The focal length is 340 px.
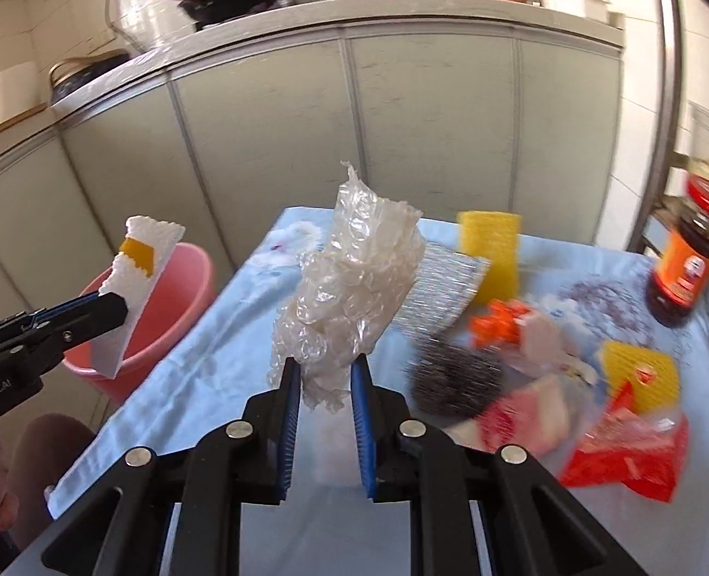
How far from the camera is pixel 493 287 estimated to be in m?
0.269

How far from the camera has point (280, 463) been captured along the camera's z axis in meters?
0.071

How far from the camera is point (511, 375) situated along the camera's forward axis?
7.90 inches

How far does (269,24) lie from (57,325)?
2.196 ft

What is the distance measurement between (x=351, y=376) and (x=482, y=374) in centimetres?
11.6

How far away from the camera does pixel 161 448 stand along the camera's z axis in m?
0.197

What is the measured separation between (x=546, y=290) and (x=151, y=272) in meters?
0.314

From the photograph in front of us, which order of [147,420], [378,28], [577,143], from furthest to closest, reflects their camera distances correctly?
[577,143] > [378,28] > [147,420]

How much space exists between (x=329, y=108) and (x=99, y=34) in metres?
1.153

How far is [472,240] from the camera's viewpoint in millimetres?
258

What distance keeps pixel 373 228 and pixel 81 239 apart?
948 millimetres

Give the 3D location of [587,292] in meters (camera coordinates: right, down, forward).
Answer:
(0.225, 0.005, 0.266)

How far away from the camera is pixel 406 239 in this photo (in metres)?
0.117

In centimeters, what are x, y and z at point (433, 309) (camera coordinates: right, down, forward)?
(6.2, 1.7, 25.8)

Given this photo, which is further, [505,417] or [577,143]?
[577,143]

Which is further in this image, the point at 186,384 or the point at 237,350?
the point at 237,350

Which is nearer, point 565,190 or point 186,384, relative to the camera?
point 186,384

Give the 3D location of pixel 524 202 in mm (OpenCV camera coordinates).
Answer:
(476, -230, 825)

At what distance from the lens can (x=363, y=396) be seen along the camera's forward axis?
0.316 ft

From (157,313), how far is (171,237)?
13.42 inches

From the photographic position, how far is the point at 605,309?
0.819ft

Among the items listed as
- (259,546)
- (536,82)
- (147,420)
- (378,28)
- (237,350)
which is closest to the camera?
(259,546)

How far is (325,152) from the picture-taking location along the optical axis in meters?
0.716
